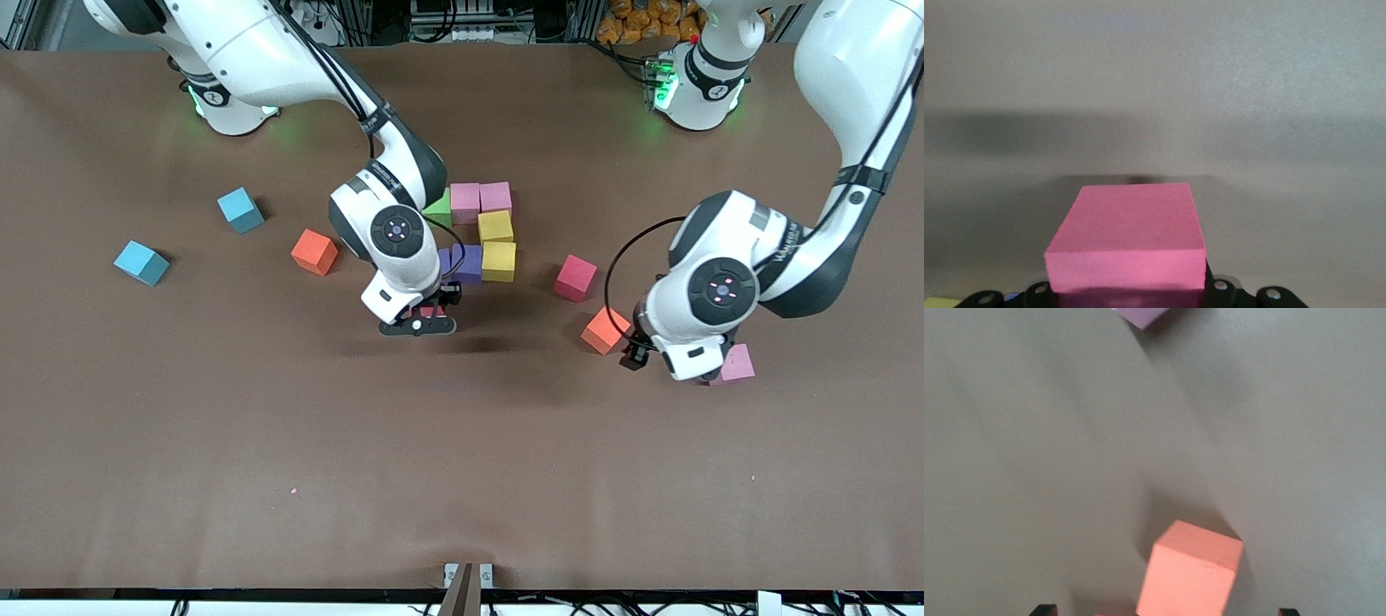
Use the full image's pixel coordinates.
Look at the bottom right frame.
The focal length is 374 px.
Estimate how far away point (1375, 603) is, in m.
0.30
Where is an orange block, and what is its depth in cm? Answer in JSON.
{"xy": [1191, 578], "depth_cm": 26.1}
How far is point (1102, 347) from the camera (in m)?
0.30
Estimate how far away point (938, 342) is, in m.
0.33
